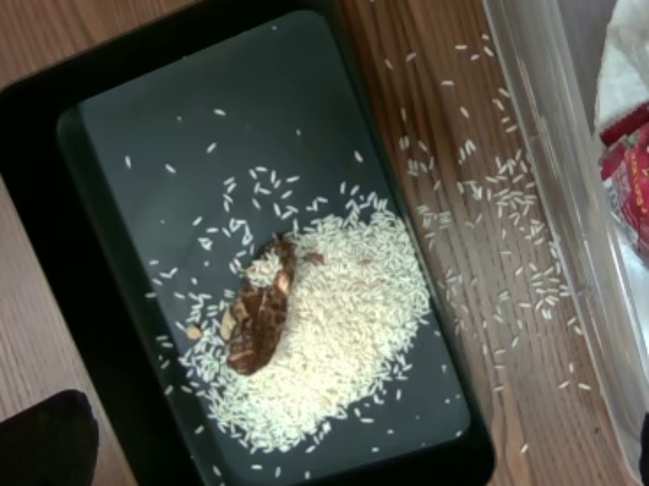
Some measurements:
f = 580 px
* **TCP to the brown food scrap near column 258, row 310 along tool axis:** 0.17 meters
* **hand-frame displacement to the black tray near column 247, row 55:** 0.06 meters to the left / 0.02 meters up / 0.23 meters forward
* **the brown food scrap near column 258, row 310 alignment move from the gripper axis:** 0.06 meters to the left / 0.10 meters down
